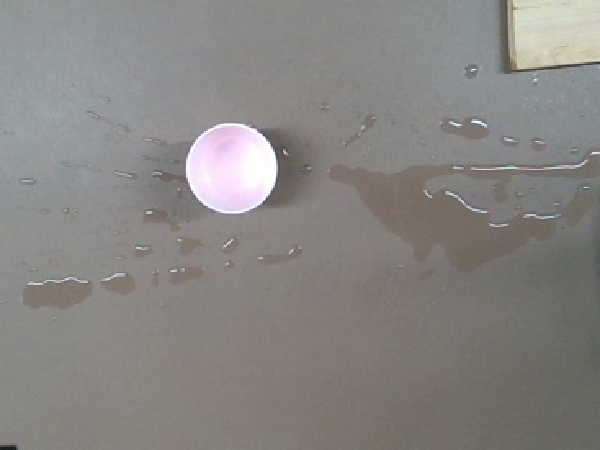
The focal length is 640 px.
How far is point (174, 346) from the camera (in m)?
0.657
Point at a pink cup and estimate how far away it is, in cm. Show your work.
Position in the image: (232, 166)
Endpoints: (200, 200), (263, 136)
Apparent span = √((263 - 200)² + (200 - 136)²) = 90 px
Actual span ≈ 7.9 cm
Depth = focal length × actual span / apparent span = 640 × 7.9 / 90 = 56.2 cm
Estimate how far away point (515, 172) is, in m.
0.616
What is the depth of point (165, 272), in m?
0.642
